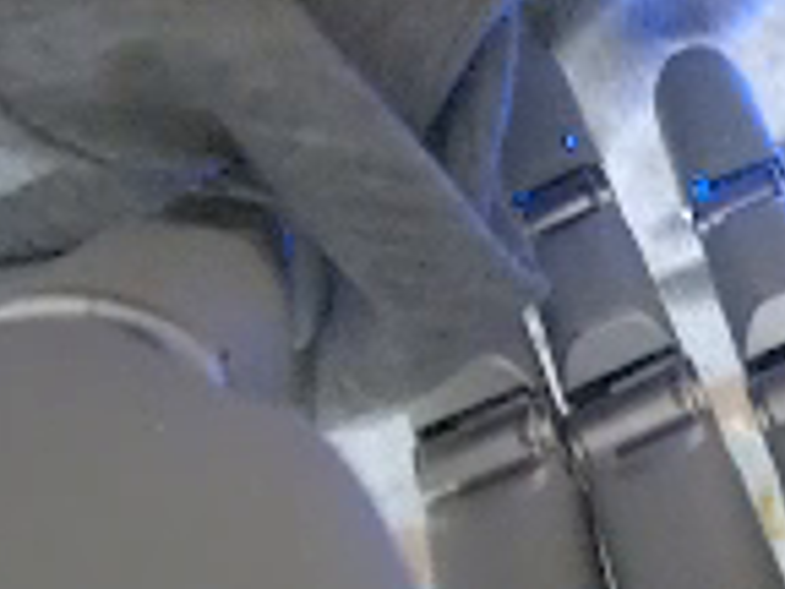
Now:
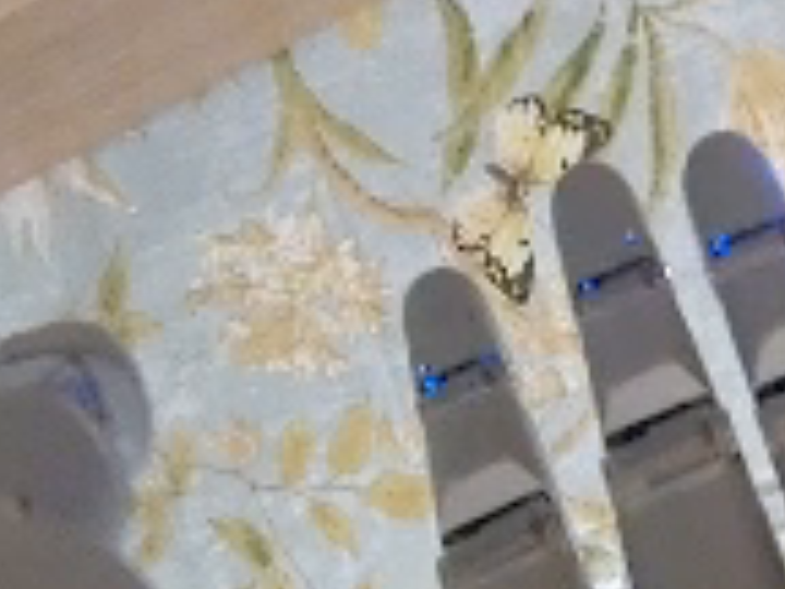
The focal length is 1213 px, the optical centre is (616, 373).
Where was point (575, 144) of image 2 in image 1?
out of view
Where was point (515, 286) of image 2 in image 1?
out of view
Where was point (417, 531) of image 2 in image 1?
out of view
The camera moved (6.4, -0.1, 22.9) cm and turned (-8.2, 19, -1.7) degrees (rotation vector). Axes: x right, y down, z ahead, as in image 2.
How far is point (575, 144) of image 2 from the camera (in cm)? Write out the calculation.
Same point in image 1: out of view, so can't triangulate
Depth ≈ 51.7 cm
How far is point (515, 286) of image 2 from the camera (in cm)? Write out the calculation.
Same point in image 1: out of view, so can't triangulate
Depth ≈ 52.9 cm
